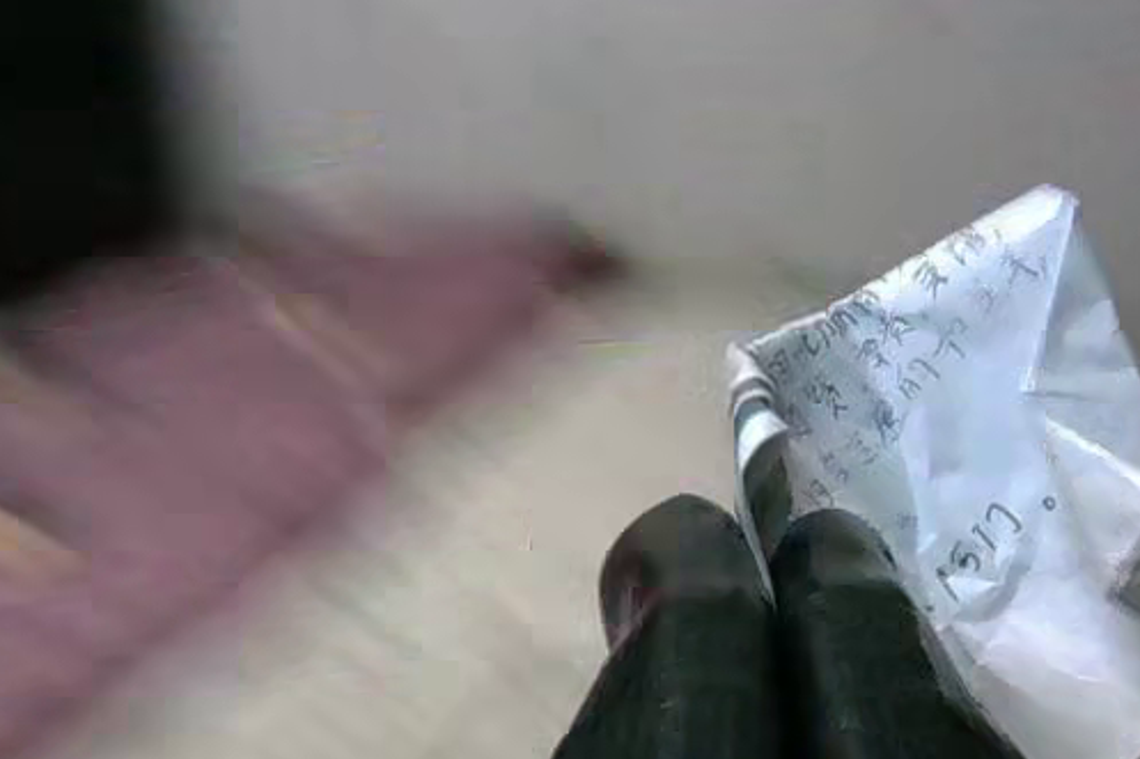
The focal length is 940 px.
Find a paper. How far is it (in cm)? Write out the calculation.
Position in the image: (962, 404)
Edge pixels: (877, 280), (1136, 758)
Size in the image = √((1136 - 877)² + (758 - 280)²) = 544 px
True size ≈ 6.9 cm
Depth = focal length · true size / size in the image = 940 · 6.9 / 544 = 11.9 cm
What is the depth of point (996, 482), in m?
0.12
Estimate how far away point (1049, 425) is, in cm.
12.1
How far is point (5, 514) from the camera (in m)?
0.81
